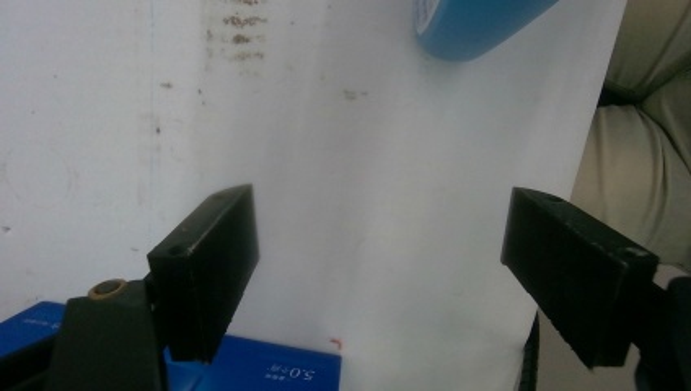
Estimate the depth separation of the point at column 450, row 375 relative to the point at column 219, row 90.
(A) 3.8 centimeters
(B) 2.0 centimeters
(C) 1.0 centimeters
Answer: A
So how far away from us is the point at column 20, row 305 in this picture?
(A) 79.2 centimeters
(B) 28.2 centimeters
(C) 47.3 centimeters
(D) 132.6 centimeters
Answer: B
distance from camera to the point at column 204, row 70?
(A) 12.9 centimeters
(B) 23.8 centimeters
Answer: B
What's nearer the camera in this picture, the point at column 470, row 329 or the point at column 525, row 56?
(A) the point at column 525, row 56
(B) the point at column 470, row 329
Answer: A
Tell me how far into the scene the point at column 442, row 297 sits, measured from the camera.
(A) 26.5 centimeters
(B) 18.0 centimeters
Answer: A
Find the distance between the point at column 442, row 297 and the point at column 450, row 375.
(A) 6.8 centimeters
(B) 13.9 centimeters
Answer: A
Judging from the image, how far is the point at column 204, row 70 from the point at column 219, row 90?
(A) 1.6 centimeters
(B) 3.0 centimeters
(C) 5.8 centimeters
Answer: A
